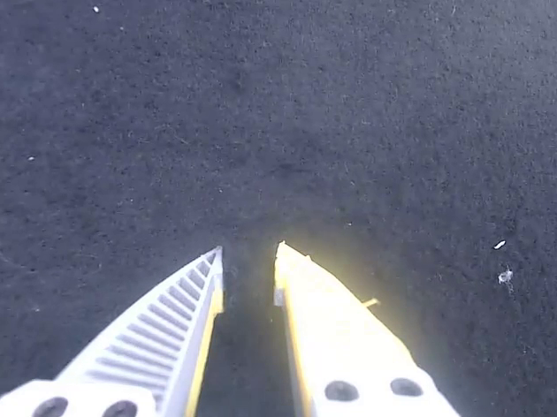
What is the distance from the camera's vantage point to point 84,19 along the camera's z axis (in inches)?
5.94

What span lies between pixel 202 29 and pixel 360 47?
7.5cm

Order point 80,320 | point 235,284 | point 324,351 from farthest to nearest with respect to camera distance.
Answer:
point 235,284
point 80,320
point 324,351

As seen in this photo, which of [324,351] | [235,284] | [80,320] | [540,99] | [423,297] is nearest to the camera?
[324,351]

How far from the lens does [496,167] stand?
21.2 centimetres

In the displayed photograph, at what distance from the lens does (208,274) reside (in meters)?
0.12

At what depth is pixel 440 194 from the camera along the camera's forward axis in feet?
0.65

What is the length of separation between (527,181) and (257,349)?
16.8 centimetres

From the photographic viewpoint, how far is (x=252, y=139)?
0.17 meters

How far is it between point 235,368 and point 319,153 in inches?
3.75

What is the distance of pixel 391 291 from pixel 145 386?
0.13m

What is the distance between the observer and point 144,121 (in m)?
0.15

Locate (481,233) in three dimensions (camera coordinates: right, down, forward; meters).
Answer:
(0.101, 0.012, 0.204)

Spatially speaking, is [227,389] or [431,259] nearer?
[227,389]

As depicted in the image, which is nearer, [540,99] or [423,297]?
[423,297]

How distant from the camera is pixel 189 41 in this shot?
0.16 m

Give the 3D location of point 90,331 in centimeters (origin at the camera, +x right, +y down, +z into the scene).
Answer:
(-6.5, 4.3, 13.9)

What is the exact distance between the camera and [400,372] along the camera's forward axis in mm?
79

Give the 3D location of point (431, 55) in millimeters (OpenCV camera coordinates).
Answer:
(78, -78, 206)

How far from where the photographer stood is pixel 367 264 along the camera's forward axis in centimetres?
18.0

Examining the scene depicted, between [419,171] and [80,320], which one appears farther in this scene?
[419,171]

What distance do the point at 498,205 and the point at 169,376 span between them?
190 mm

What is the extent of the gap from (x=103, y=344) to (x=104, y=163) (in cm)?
8.1
